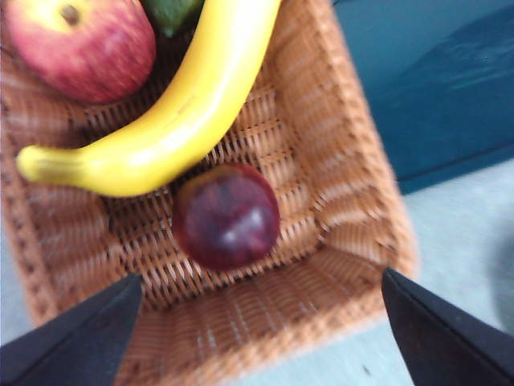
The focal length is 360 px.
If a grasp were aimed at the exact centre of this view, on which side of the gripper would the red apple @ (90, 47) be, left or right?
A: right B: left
B
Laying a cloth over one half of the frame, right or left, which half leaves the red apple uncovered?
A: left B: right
B
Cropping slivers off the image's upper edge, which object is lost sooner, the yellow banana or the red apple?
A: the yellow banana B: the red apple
B
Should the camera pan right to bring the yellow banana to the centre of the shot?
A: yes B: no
B
